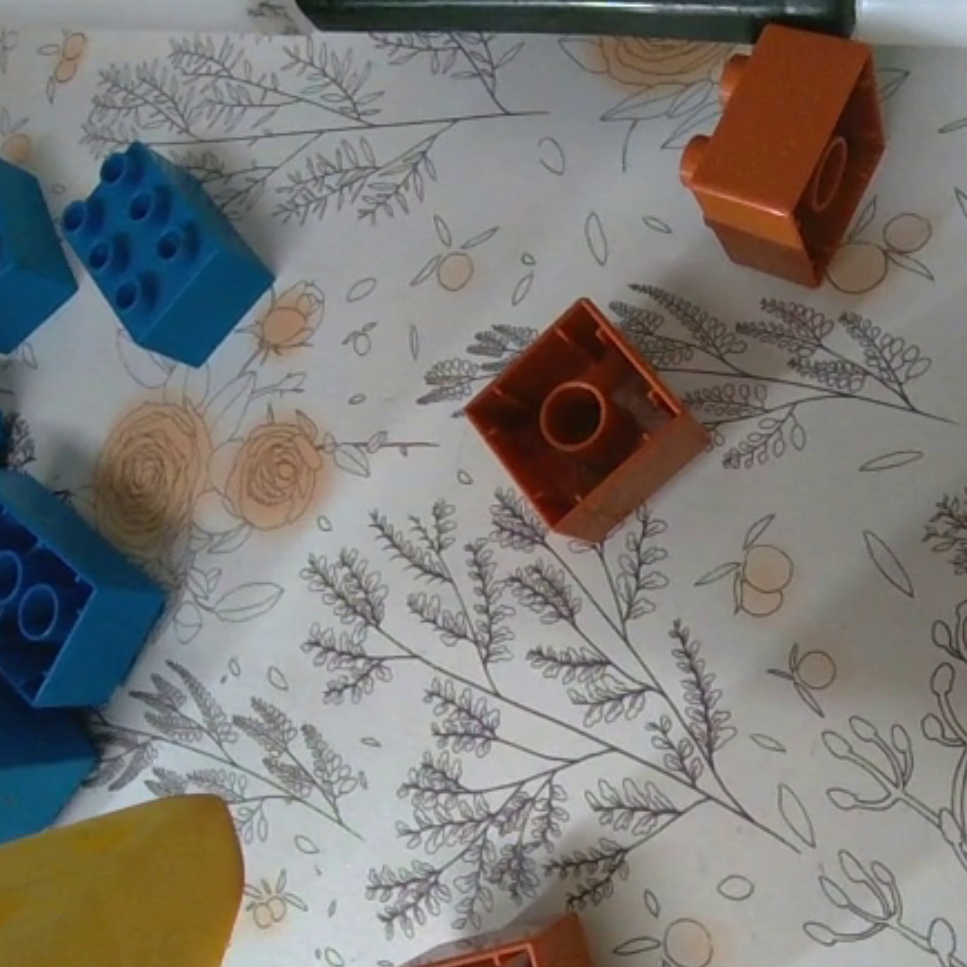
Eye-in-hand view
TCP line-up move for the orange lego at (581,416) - 0.007 m to the left, then 0.016 m up
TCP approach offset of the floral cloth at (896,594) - 0.062 m
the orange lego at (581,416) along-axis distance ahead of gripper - 0.088 m
